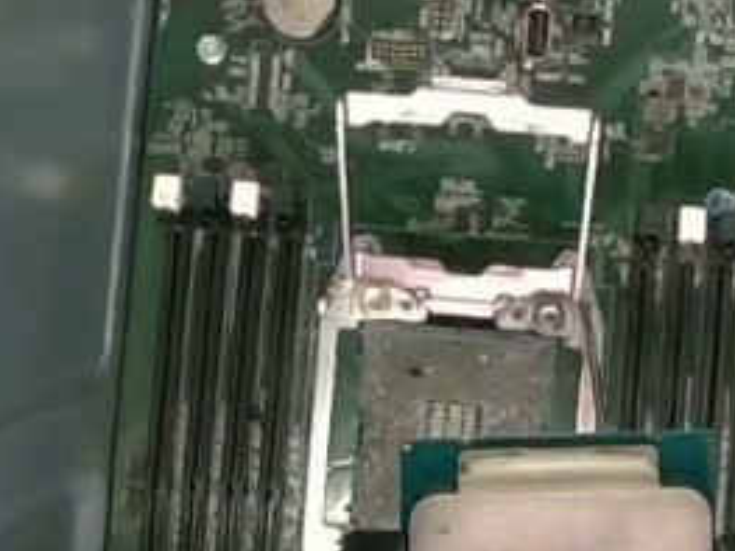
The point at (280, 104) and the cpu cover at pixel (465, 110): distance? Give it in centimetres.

About 5.0 centimetres.

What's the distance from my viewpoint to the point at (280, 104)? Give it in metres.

About 0.303 metres.

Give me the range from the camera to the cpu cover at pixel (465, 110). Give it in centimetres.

About 29.5 centimetres.

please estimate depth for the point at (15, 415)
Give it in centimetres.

About 25.8 centimetres.

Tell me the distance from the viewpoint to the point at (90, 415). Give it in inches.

About 11.9 inches.

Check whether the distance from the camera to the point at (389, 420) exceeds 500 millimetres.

Nope.

